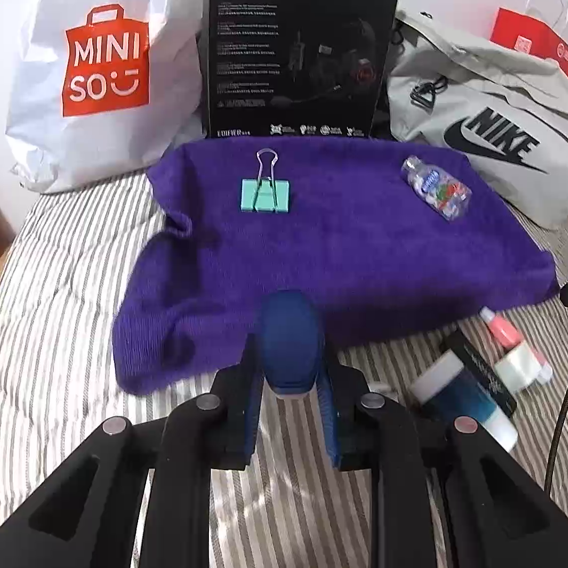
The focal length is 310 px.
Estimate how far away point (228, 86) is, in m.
0.301
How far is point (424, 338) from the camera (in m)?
0.202
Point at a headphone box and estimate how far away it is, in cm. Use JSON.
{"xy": [299, 33], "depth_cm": 26.6}
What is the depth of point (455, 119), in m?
0.311
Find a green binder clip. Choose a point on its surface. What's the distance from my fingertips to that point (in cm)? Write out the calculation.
Where the fingertips would meet: pixel (287, 344), depth ≈ 13.1 cm
Green binder clip: pixel (263, 195), depth ≈ 26.5 cm
Forward = object depth - fingertip depth = 26.5 - 13.1 = 13.4 cm
Right of the fingertips ≈ -2.1 cm
Down from the fingertips ≈ -9.5 cm
Straight-line distance = √(forward² + right² + down²) = √(13.4² + (-2.1)² + (-9.5)²) = 16.6 cm
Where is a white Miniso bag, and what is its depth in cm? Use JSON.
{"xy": [107, 81], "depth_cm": 20.0}
